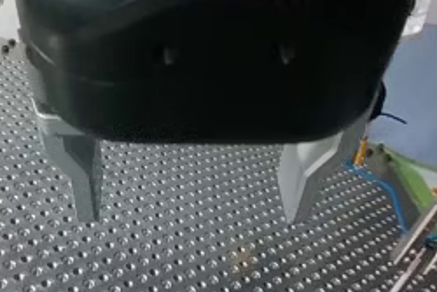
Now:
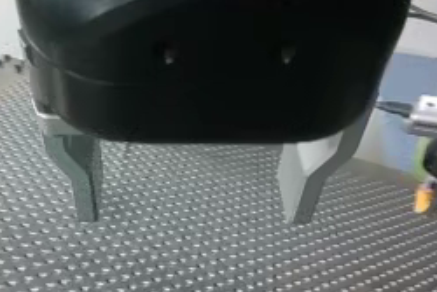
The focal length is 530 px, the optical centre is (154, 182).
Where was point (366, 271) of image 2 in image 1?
[242, 226]
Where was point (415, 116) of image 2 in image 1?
hidden
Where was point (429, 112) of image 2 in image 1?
hidden
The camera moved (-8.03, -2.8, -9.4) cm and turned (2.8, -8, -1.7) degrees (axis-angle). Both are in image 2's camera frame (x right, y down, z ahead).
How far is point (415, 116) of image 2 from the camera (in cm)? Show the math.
In image 1: hidden, so can't triangulate
Depth ≈ 47.3 cm
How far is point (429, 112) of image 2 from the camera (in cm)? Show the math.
In image 1: hidden, so can't triangulate
Depth ≈ 46.9 cm
